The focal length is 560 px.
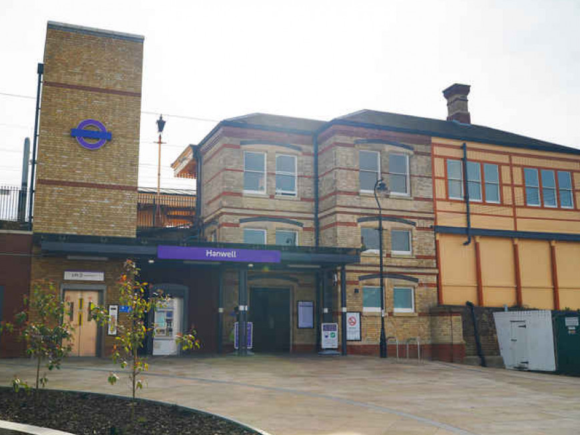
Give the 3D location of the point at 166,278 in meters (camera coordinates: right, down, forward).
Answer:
(-5.00, 2.48, 22.70)

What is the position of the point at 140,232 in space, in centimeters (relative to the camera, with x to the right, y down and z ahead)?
(-714, 73, 2666)

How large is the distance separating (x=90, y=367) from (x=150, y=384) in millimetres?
4270

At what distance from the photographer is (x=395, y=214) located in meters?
25.5

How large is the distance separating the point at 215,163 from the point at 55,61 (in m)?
8.18

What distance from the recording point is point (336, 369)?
690 inches

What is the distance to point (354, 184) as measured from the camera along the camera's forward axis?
24.8 m

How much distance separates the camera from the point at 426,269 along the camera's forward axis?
2565cm

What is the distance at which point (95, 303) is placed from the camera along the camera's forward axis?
19499 millimetres

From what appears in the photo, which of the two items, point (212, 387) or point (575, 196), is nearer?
point (212, 387)

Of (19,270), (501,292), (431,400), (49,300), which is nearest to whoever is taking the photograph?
(49,300)

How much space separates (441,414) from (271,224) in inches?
601

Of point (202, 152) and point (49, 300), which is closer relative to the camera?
point (49, 300)

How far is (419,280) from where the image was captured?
83.4 ft

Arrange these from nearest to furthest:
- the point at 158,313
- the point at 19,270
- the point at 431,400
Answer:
the point at 431,400
the point at 19,270
the point at 158,313

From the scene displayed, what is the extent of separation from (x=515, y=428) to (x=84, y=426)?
6.92 metres

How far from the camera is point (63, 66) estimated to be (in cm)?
2050

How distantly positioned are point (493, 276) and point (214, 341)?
44.7 feet

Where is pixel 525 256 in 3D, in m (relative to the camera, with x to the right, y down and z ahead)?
(11.58, 1.93, 28.02)

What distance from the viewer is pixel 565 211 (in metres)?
29.5

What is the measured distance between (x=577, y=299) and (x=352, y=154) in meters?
14.0

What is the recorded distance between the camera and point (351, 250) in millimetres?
22625

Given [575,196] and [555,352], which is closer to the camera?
[555,352]
